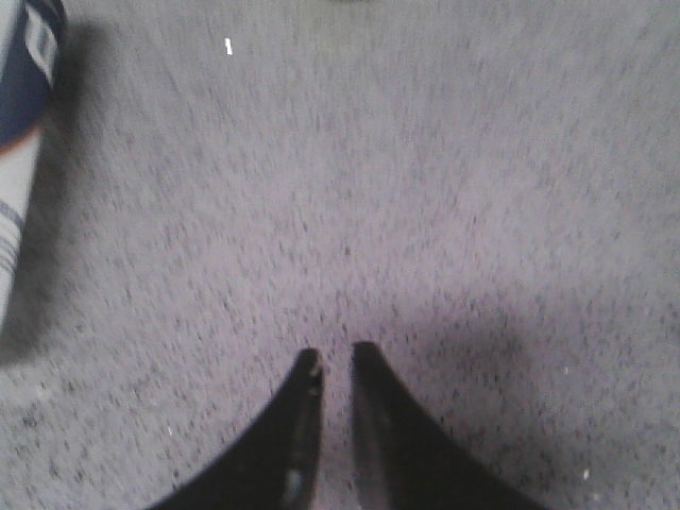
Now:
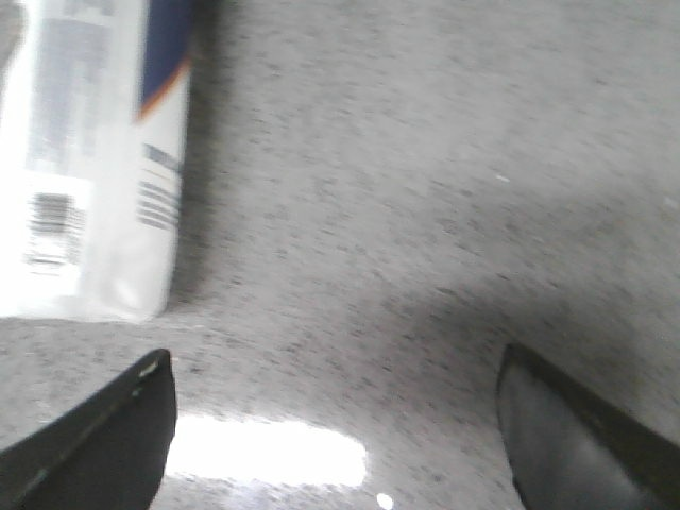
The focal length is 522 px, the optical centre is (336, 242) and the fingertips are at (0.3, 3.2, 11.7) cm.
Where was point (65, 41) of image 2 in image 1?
out of view
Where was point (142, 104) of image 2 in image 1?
out of view
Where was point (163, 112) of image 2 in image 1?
[7, 167]
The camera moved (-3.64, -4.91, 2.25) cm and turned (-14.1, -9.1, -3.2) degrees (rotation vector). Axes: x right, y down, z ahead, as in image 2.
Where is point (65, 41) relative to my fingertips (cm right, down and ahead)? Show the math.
Same point in image 1: out of view, so can't triangulate
Depth by eye: about 21.5 cm
Right of the camera: about -11.0 cm
Down from the camera: about -8.2 cm
Offset = (right, down, depth) - fingertips = (-11.0, -8.2, 21.5) - (0.3, 3.2, 11.7) = (-11.3, -11.4, 9.8) cm
Between the fingers? no
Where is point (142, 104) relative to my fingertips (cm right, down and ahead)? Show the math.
Same point in image 1: out of view, so can't triangulate
Depth by eye: about 22.3 cm
Right of the camera = (x - centre x) * depth / focal length = (142 - 336) * 22.3 / 522 = -8.3 cm
Down from the camera = (y - centre y) * depth / focal length = (104 - 242) * 22.3 / 522 = -5.9 cm
Offset = (right, down, depth) - fingertips = (-8.3, -5.9, 22.3) - (0.3, 3.2, 11.7) = (-8.6, -9.1, 10.6) cm
Between the fingers? no
